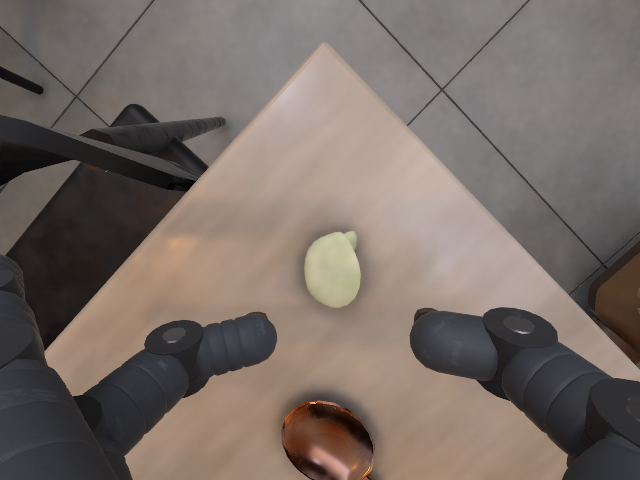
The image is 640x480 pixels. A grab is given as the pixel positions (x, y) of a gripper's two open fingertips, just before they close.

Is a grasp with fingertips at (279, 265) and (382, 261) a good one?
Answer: Yes

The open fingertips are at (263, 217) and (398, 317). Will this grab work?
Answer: Yes

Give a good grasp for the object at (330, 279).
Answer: [[280, 268], [381, 263]]

